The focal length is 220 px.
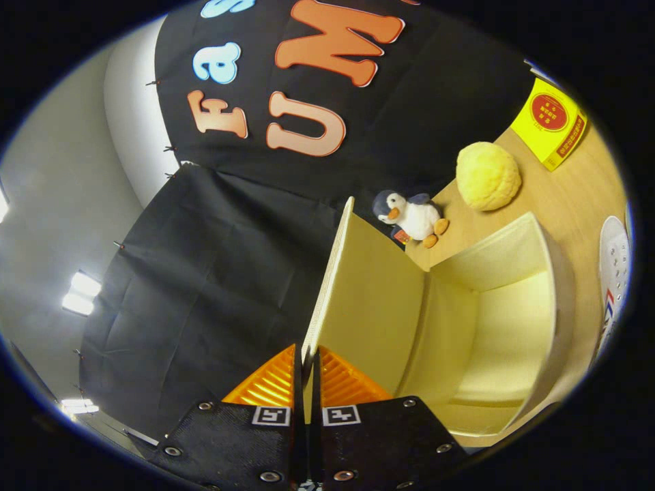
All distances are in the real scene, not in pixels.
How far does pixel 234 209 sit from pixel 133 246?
65.7 centimetres

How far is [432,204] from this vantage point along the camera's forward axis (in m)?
0.64

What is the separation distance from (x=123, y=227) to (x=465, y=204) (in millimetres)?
3070

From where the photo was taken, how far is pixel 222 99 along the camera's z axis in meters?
0.66

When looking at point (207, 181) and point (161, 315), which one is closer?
point (161, 315)

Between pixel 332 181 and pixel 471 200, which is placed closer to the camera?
pixel 471 200

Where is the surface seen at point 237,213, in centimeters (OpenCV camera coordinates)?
(-49.6, -21.1, 115.6)

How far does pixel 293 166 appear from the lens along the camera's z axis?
1.00m

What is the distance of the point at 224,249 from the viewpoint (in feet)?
3.46

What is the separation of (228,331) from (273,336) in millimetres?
208

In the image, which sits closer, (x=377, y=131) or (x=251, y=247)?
(x=377, y=131)

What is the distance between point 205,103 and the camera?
694 mm

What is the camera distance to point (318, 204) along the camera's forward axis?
1.22m

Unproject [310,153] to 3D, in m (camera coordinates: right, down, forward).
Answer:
(-0.063, -0.452, 0.885)

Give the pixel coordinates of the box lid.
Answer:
(364, 299)

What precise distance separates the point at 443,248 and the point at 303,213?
30.89 inches

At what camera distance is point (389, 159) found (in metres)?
0.77

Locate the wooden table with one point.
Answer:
[557,194]

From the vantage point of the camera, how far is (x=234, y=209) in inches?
45.62

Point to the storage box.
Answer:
(551, 299)
